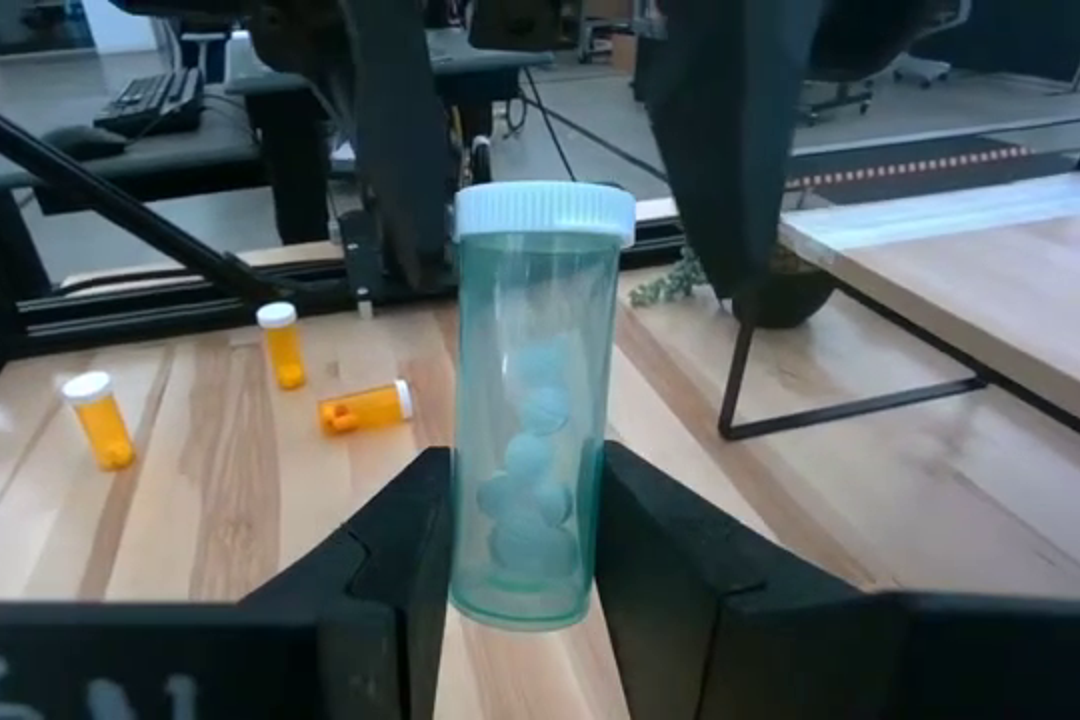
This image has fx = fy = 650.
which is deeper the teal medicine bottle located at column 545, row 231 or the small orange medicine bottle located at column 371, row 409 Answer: The small orange medicine bottle
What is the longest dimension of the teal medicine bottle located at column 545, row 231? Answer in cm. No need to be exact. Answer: Around 7 centimetres
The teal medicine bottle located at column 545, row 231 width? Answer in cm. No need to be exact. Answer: Around 2 centimetres
